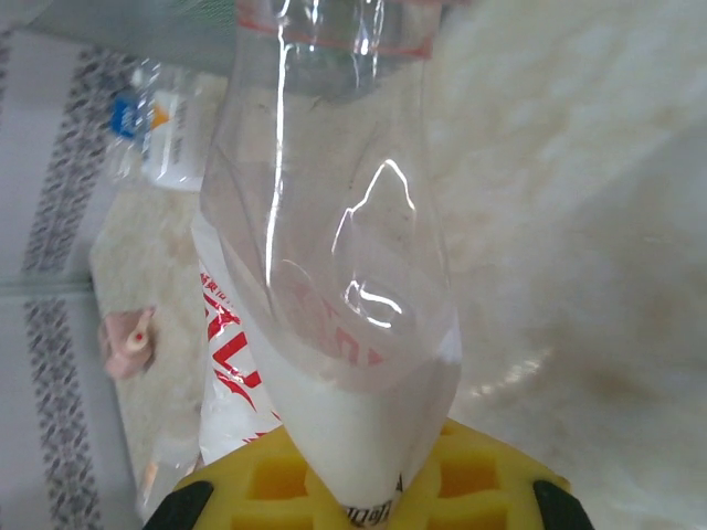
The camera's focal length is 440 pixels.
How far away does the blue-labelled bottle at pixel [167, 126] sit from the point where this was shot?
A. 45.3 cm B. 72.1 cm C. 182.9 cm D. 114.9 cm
A
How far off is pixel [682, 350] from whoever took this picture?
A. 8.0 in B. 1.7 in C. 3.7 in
A
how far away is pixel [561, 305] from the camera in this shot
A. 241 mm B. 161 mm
A
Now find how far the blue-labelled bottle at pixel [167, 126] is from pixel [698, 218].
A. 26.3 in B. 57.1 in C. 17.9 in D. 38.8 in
C
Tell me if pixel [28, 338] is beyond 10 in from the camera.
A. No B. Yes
B
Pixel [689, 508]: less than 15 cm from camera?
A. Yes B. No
B
